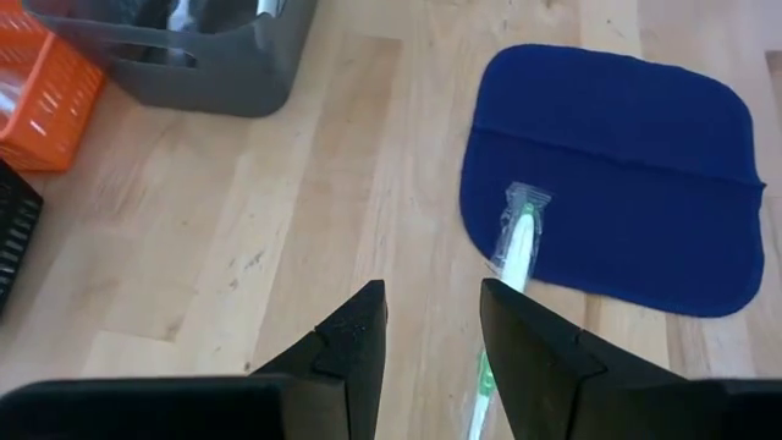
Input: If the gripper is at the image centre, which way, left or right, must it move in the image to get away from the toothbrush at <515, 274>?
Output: Left
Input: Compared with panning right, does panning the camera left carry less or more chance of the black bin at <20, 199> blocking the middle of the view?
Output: More
